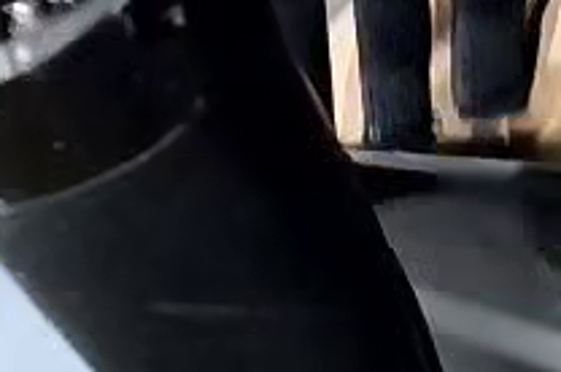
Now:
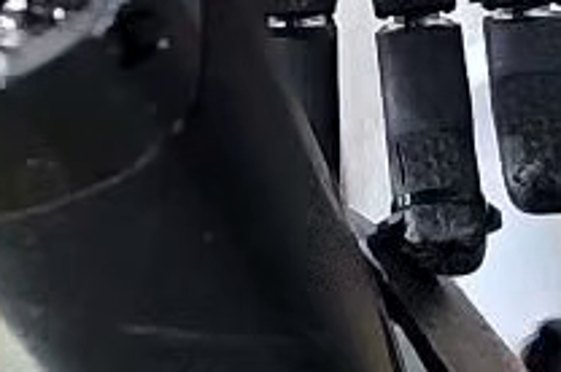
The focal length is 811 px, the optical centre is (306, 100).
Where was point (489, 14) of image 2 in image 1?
moved
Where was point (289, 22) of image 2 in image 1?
moved
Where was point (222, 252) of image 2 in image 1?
on the gripper
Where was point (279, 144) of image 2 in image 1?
on the gripper
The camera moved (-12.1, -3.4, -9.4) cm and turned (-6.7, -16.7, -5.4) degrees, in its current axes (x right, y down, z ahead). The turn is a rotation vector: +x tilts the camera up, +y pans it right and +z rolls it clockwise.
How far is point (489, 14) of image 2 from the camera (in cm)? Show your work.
Match in image 1: it moved, so can't triangulate
Estimated depth ≈ 15.4 cm
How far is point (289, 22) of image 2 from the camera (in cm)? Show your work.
Match in image 1: it moved, so can't triangulate
Estimated depth ≈ 15.2 cm
